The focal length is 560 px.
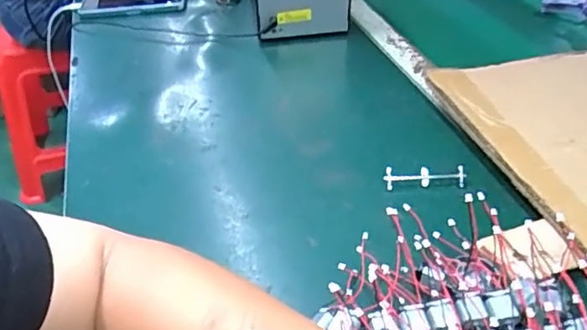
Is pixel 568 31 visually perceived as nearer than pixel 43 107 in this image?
Yes

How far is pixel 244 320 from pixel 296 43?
0.545m

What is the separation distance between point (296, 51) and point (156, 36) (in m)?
0.203

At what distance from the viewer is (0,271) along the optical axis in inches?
10.43

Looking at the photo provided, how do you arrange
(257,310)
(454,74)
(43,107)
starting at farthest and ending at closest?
(43,107) > (454,74) > (257,310)

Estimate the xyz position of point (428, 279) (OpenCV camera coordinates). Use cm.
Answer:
(9.8, 8.4, 41.9)

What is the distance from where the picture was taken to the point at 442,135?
58.7 centimetres

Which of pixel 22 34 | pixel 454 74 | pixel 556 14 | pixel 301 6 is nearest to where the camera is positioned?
pixel 454 74

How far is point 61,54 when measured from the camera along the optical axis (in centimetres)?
105.6

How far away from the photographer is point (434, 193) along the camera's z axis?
51.9cm

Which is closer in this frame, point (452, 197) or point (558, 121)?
point (452, 197)

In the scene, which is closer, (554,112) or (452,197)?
(452,197)

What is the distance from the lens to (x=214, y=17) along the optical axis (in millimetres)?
875

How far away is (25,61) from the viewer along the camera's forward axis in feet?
4.670

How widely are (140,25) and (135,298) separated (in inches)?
23.64

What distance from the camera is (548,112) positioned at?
2.130 ft

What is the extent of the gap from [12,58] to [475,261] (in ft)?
4.410

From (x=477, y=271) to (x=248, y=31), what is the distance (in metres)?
0.475

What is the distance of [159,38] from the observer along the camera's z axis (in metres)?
0.790

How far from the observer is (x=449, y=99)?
0.584 m

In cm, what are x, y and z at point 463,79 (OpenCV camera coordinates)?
(18.2, -9.3, 61.4)

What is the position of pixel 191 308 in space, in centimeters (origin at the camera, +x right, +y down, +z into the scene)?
(-5.2, 7.4, 28.7)

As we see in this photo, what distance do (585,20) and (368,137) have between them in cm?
48.2
